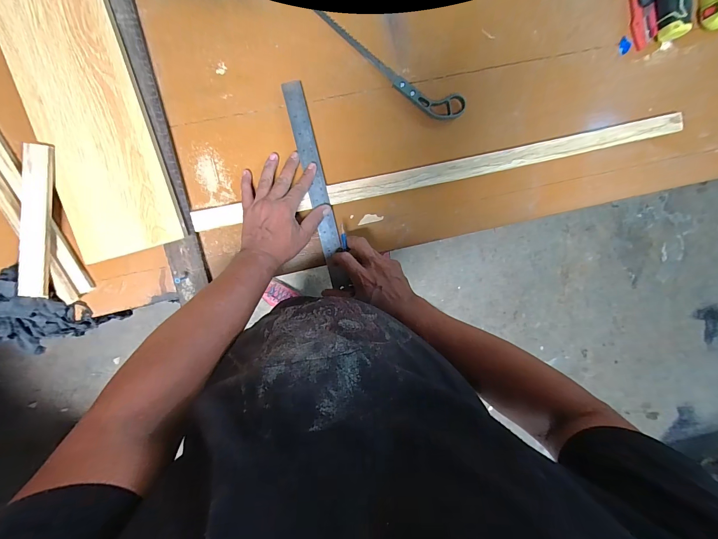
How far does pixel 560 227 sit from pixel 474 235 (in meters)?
0.383

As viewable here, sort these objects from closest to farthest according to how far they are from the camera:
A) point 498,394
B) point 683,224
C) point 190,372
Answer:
point 190,372
point 498,394
point 683,224

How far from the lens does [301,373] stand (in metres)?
0.245

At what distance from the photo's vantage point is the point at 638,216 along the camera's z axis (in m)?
1.364

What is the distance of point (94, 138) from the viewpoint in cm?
43.5

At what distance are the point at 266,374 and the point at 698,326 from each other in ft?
6.624

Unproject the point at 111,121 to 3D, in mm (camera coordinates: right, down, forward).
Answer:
(-340, -203, 430)

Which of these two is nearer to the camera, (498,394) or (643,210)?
(498,394)

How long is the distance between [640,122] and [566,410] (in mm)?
496

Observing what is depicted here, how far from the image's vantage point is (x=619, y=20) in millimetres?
495

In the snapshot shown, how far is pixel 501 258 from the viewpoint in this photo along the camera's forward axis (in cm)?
134.7

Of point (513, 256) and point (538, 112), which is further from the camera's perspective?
point (513, 256)

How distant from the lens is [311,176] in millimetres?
467

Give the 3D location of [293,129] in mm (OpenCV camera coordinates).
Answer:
(-99, -211, 471)

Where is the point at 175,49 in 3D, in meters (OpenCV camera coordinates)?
(-0.262, -0.314, 0.448)

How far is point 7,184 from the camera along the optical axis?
17.36 inches

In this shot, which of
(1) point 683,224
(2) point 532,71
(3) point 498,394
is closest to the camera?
(3) point 498,394

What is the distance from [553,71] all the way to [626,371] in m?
1.547

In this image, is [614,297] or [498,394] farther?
[614,297]

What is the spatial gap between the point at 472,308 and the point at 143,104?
1293mm

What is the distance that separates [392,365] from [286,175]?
0.336 m

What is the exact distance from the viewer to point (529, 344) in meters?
1.415

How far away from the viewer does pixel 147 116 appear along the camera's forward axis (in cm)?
43.6
